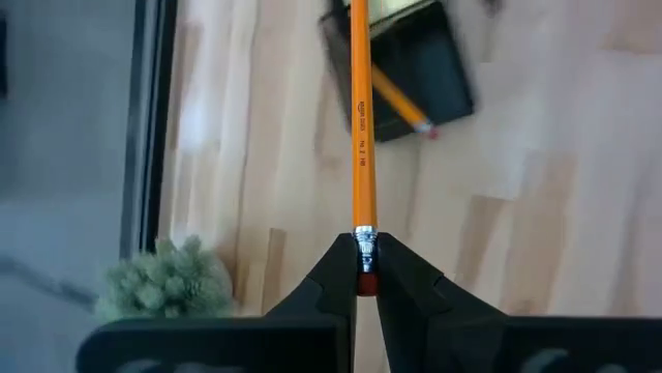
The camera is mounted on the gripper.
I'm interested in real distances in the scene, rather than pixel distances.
Going straight from the point at x=502, y=91 to the point at x=149, y=179 covers 455 millimetres.
From the viewpoint of this photo, the point at x=149, y=179 is 470 millimetres away.
The range from the camera to the point at x=183, y=178 is 463 millimetres.
